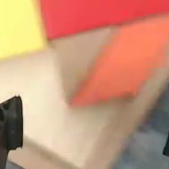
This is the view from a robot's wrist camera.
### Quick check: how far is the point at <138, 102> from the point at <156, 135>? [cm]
~2.4 cm

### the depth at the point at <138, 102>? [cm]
~17.0 cm

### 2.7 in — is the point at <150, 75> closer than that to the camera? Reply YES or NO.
NO

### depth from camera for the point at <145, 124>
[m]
~0.181 m

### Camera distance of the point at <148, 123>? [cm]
~18.1 cm

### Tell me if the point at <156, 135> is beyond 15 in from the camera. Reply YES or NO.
NO

